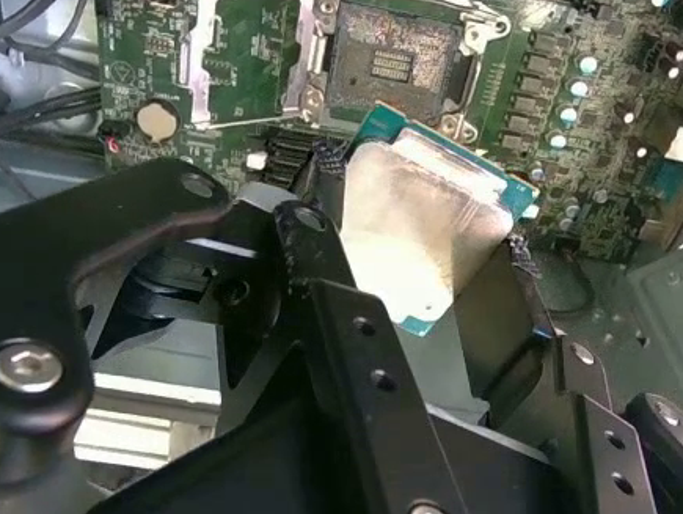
larger camera distance point 619,475 or point 512,120 ... point 512,120
point 627,440 ↔ point 572,510 distance (centimeters) ... 2.1
point 572,510 observed depth (centimeters) ... 7.7
distance from camera to point 99,337 (centimeters) ... 9.5
point 537,231 depth (centimeters) ... 35.5
point 627,440 distance from viewpoint (centimeters) ... 9.2
